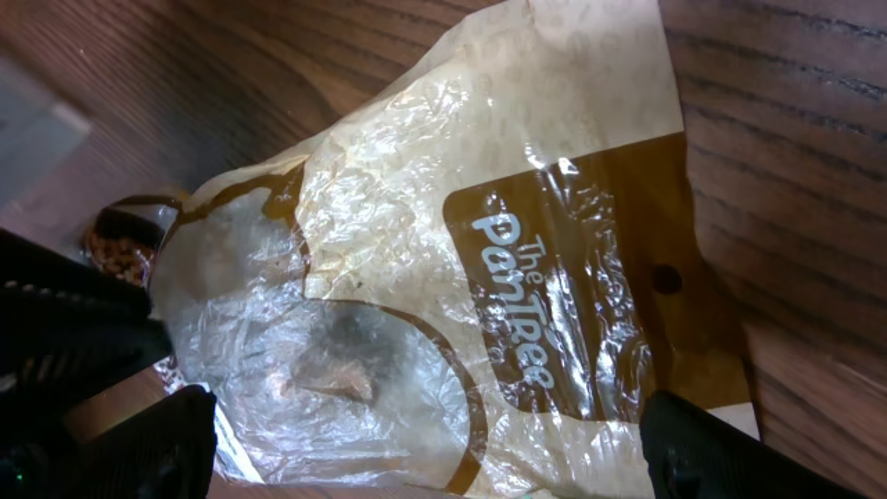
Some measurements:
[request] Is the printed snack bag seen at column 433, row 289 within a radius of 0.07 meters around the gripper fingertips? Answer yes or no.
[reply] Yes
